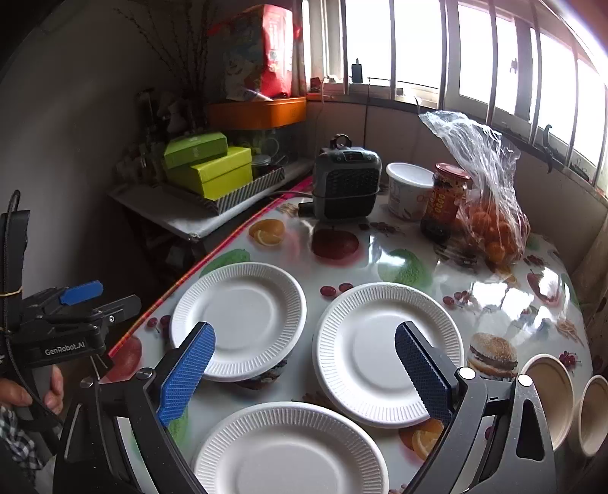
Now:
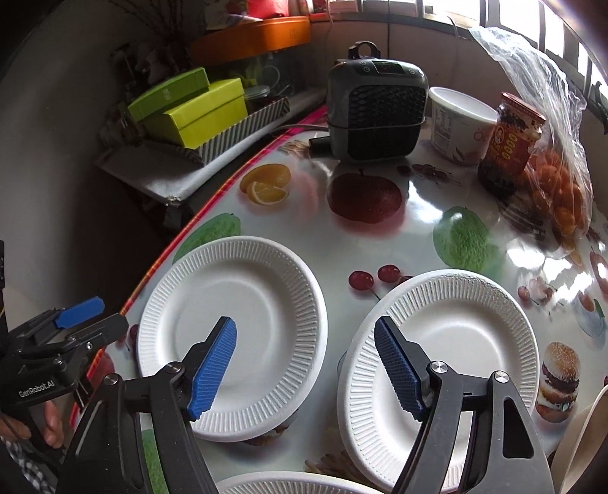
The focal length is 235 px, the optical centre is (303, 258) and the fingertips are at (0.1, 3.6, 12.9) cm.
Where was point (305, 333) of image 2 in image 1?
[292, 316]
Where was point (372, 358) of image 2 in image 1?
[331, 332]
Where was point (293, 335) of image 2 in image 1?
[285, 320]
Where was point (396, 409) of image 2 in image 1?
[353, 364]
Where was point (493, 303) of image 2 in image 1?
[417, 302]
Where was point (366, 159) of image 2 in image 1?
[337, 219]
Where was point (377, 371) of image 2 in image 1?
[336, 341]
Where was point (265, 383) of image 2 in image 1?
[262, 346]
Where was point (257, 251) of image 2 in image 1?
[263, 271]
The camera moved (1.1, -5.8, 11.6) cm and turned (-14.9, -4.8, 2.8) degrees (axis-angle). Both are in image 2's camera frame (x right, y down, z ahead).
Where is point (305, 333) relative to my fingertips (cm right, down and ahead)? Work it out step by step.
Same point in image 1: (292, 316)
Lens distortion: small
With the camera's turn undone = (292, 316) rotated by (14.9, 4.8, -2.8) degrees = (313, 254)
Parallax in y = 254 - 333 = -79 px
Pixels from centre = 254 - 258 = -4 px
Depth = (focal length × move down - pixels from centre × move ahead) / parallax = (235 × (-5.8) - (-4) × 11.6) / (-79) = (-1363 - (-46.4)) / (-79) = -1316.6 / (-79) = 16.7 cm
Right of the camera ≈ 0.1 cm
Down from the camera ≈ 5.5 cm
From the fingertips = (right, down, depth) - fingertips = (0.1, 5.5, 16.7) - (0.1, 3.6, 12.9) = (0.0, 1.9, 3.8) cm
Would closing now pinch that exact spot? no
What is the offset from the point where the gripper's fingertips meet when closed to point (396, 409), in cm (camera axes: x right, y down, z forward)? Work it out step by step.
Same point in image 1: (353, 364)
Lens distortion: too large to triangulate
Depth by eye ≈ 12.6 cm
Right of the camera ≈ 6.3 cm
Down from the camera ≈ 10.2 cm
From the fingertips = (right, down, depth) - fingertips = (6.3, 10.2, 12.6) - (0.1, 3.6, 12.9) = (6.2, 6.6, -0.3) cm
Would closing now pinch that exact spot? no
